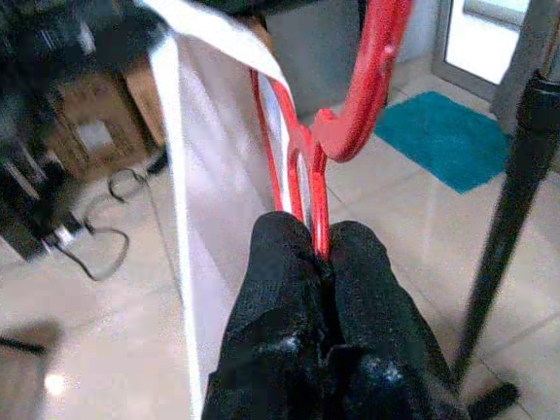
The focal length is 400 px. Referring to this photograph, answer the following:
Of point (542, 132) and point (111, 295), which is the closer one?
point (542, 132)

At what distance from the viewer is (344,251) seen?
79 mm

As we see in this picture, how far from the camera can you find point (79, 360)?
94.9 centimetres

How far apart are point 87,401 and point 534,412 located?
0.910 meters

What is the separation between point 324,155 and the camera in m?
0.089

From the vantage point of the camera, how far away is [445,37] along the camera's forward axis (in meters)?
1.433

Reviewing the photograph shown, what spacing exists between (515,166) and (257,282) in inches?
10.96

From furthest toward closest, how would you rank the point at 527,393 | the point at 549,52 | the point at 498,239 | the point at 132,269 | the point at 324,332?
the point at 132,269
the point at 527,393
the point at 498,239
the point at 549,52
the point at 324,332

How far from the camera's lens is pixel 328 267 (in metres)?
0.075

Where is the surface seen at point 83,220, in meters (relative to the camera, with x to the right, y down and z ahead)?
(-0.655, 0.034, 1.320)

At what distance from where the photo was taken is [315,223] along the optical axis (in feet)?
0.284

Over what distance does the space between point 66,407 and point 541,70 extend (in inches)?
40.67

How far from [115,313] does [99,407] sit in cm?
22.8

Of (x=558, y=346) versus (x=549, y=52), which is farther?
(x=558, y=346)

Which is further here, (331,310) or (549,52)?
(549,52)

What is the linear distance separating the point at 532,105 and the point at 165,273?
985 mm

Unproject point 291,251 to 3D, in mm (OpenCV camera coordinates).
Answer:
(2, 8, 75)

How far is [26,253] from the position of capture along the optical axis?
1248 millimetres

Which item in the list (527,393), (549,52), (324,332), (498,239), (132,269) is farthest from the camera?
(132,269)

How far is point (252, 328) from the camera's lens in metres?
0.062

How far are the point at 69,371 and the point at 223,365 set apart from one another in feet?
3.473

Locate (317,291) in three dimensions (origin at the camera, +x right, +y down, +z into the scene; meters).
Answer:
(0.006, 0.014, 0.068)

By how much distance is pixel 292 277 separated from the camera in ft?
0.223
